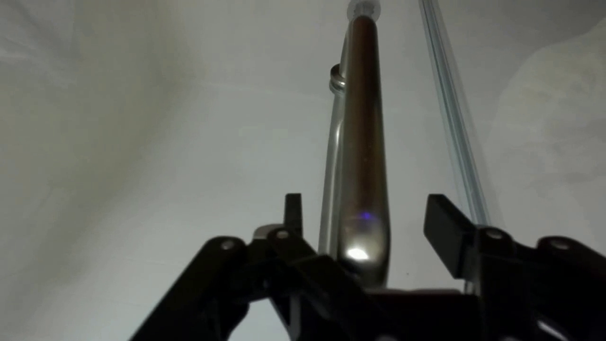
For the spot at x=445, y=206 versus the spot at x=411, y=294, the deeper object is the spot at x=445, y=206.
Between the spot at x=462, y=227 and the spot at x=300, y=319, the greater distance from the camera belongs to the spot at x=462, y=227.
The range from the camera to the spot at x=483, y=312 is 0.081 m.
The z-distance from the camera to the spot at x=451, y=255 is 0.138 m.
